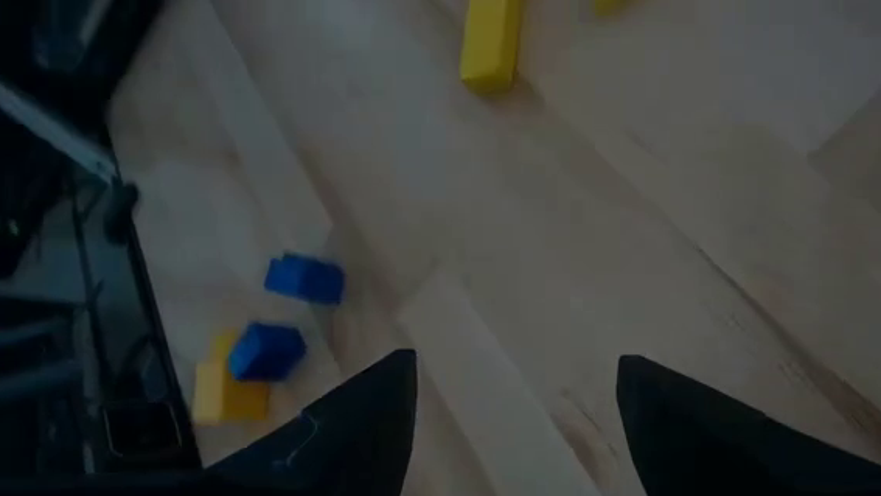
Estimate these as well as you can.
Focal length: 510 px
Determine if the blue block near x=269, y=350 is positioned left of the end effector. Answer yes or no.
Yes.
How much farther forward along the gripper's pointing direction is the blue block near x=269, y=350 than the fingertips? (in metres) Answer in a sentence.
The gripper's remaining advance to be level with the blue block near x=269, y=350 is 0.16 m.
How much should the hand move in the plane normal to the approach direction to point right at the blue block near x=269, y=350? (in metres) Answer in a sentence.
The alignment correction needed for the blue block near x=269, y=350 in the tool frame is 0.13 m to the left and 0.08 m down.
